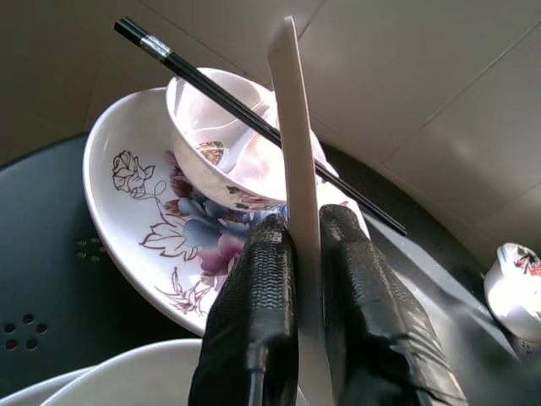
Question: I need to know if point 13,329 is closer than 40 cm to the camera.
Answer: yes

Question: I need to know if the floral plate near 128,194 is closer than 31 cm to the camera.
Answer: yes

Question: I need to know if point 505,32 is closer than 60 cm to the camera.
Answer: yes

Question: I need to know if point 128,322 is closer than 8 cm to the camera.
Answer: no

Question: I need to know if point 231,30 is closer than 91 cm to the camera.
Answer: yes

